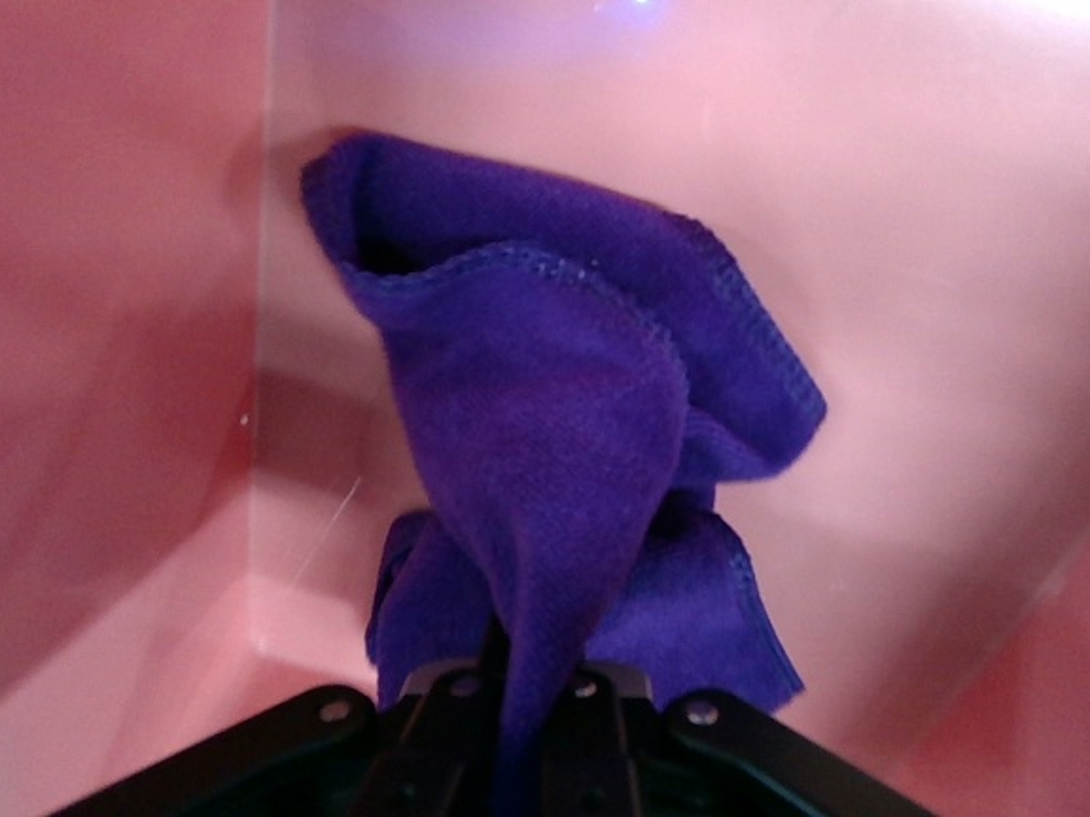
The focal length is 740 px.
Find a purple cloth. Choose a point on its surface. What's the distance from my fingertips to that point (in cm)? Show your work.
Where the fingertips would meet: at (545, 632), depth ≈ 16.4 cm
Purple cloth: at (570, 420), depth ≈ 13.0 cm
Forward = object depth - fingertip depth = 13.0 - 16.4 = -3.4 cm
Right of the fingertips ≈ 0.7 cm
Down from the fingertips ≈ -5.0 cm
Total distance = sqrt(forward^2 + right^2 + down^2) = sqrt((-3.4)^2 + 0.7^2 + (-5.0)^2) = 6.1 cm
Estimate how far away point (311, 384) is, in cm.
18.2
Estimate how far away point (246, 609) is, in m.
0.224
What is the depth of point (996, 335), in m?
0.161
